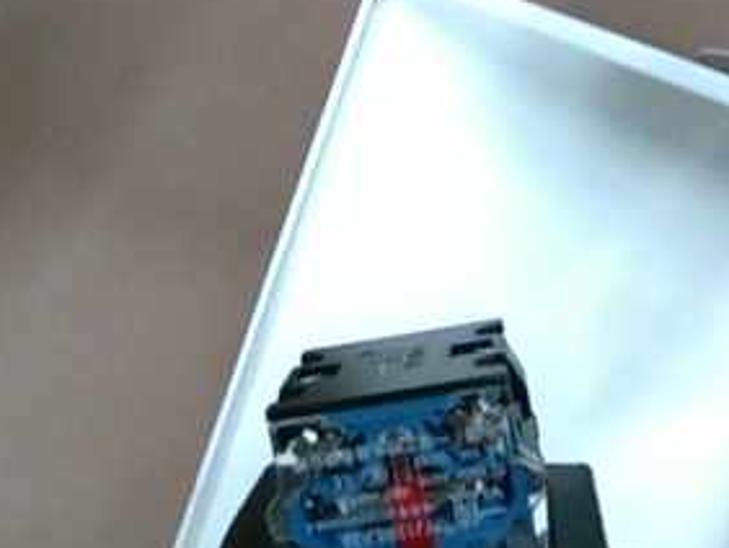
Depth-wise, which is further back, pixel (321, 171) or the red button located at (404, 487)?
pixel (321, 171)
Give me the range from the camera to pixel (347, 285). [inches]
9.7 in
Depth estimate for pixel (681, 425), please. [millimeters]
259 mm
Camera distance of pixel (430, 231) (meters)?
0.247 m
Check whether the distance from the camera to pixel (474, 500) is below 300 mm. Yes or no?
yes
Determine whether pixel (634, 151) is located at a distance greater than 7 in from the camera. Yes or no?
yes
